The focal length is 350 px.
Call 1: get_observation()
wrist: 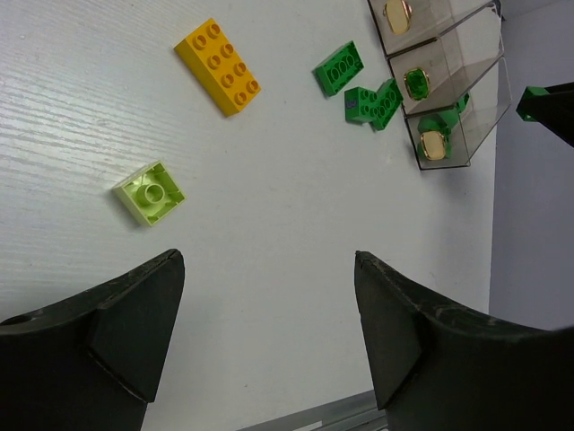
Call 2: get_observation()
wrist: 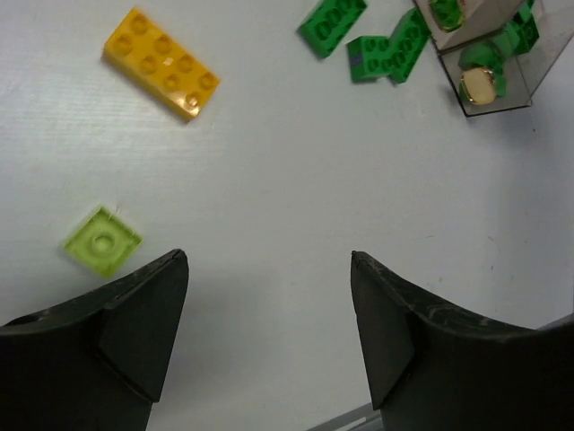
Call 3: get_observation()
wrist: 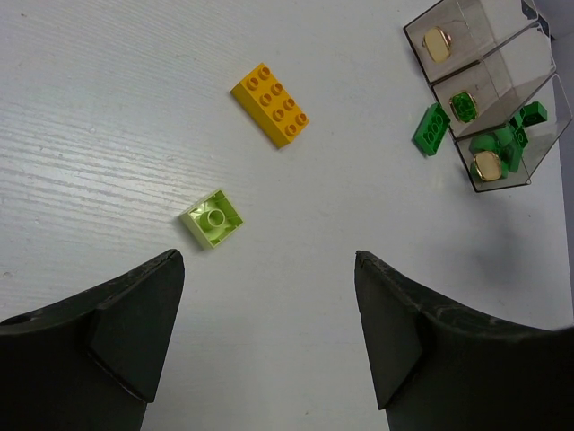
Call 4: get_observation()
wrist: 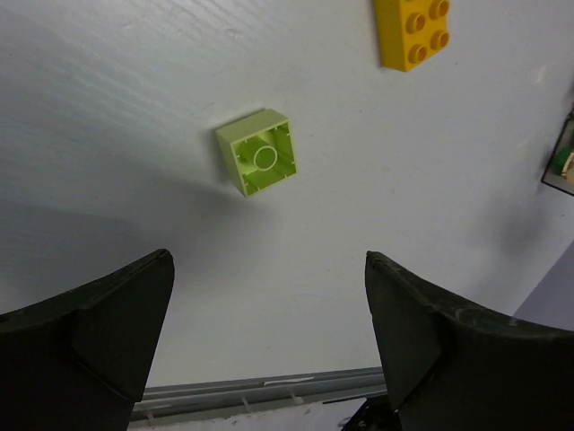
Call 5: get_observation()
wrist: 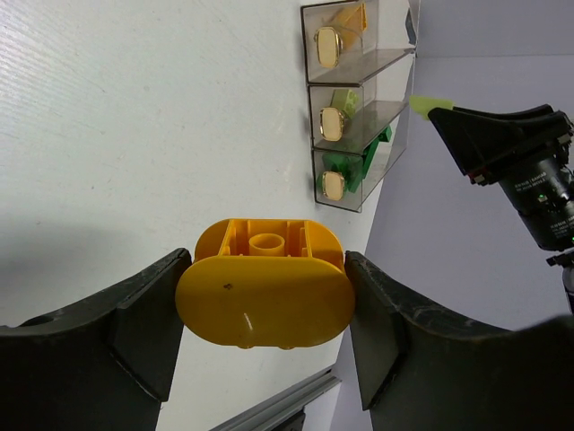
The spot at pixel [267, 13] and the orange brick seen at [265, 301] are 29.6 centimetres apart.
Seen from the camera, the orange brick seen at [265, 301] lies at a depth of 11.7 centimetres.
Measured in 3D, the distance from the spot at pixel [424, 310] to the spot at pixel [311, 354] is 55.9 centimetres.
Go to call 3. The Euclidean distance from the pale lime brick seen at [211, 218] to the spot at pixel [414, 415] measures 19.9 centimetres.
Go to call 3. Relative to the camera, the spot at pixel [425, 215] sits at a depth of 40.8 centimetres.
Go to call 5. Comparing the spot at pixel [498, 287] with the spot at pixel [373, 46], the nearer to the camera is the spot at pixel [373, 46].
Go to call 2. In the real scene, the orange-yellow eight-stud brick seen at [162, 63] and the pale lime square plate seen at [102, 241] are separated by 11.1 centimetres, point to point.
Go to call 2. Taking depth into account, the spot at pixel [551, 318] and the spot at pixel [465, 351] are 60.9 centimetres apart.
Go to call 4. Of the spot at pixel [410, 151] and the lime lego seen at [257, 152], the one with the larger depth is the spot at pixel [410, 151].
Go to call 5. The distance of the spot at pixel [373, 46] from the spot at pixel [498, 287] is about 49.3 centimetres.
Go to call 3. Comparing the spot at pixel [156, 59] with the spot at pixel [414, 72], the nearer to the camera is the spot at pixel [156, 59].
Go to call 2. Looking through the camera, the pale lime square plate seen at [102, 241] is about 20.3 centimetres away.
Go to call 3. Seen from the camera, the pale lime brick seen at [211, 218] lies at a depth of 25.8 centimetres.
